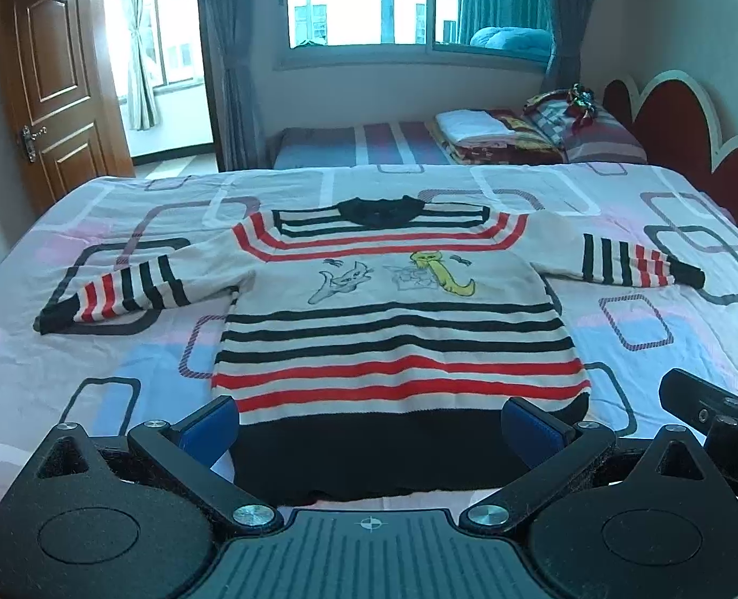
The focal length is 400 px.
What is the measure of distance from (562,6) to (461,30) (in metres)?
1.387

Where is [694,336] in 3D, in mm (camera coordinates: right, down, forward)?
(496, 55, 460)

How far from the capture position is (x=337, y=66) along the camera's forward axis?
6.472 feet

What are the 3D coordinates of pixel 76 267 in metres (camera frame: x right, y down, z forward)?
(-0.558, -0.062, 0.613)

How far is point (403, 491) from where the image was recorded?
1.103 feet

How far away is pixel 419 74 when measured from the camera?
2025 millimetres

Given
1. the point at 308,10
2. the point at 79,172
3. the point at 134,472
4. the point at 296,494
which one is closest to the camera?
the point at 134,472

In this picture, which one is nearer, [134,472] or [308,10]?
[134,472]

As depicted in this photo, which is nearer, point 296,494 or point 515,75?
point 296,494

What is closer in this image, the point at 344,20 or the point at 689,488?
the point at 689,488

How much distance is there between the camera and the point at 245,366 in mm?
447

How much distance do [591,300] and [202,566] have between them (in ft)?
1.980

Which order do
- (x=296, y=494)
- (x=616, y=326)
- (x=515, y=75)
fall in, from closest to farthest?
(x=296, y=494)
(x=616, y=326)
(x=515, y=75)

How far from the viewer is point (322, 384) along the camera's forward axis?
1.402ft

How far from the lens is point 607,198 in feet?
2.614

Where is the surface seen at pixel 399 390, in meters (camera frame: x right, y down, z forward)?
(0.032, 0.096, 0.416)

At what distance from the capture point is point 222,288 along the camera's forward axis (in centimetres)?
54.7

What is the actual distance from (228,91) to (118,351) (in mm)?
1931

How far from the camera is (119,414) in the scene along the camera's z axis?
15.13 inches

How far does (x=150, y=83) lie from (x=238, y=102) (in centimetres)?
207.5

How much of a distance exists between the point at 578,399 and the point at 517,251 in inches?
12.05

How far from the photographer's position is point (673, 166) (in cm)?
152.4

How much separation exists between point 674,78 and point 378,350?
2.149 m
